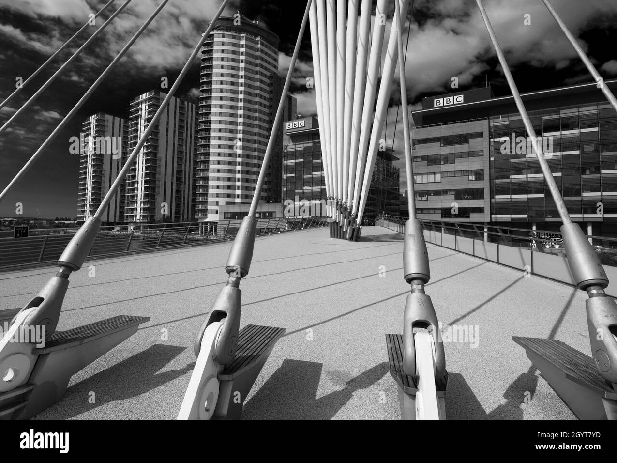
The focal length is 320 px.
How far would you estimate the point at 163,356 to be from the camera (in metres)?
3.62

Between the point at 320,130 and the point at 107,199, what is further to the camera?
the point at 320,130

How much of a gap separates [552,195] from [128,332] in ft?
14.1

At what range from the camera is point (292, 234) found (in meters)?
27.0

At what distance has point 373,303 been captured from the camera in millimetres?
6165

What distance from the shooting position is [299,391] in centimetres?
294

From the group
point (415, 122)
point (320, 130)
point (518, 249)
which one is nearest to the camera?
point (518, 249)

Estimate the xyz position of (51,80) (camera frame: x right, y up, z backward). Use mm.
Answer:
(-3360, 1973, -4234)

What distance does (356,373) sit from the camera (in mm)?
3296

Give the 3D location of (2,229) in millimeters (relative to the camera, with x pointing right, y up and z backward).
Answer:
(-13760, 72, -14585)

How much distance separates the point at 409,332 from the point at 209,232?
16589 millimetres

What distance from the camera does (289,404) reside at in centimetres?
270

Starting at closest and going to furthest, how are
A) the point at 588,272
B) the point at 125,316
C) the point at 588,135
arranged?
1. the point at 588,272
2. the point at 125,316
3. the point at 588,135

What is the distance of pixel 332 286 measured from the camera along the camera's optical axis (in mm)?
7633

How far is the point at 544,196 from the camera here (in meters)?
50.4

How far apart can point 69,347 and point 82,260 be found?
2.32 ft

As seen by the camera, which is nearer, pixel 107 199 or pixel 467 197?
pixel 107 199

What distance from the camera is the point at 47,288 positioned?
2.57 metres

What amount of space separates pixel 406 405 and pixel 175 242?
16306 millimetres

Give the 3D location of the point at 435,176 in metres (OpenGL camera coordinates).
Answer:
(23.33, 10.08, -59.22)

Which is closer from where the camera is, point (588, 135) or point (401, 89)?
point (401, 89)

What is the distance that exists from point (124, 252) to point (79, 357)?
10.6 meters

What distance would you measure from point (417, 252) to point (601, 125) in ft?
218
